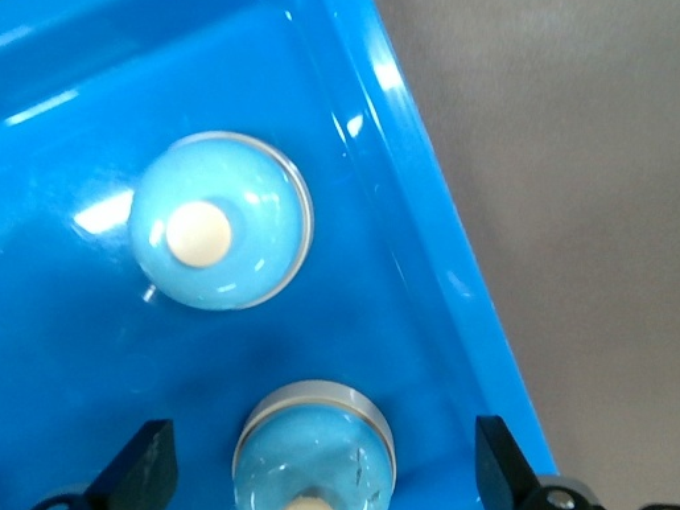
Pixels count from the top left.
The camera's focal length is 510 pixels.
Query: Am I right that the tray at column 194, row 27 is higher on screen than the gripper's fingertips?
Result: yes
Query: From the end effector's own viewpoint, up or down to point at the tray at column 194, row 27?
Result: up
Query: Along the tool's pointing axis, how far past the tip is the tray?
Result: 3.3 cm
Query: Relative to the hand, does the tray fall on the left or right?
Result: left
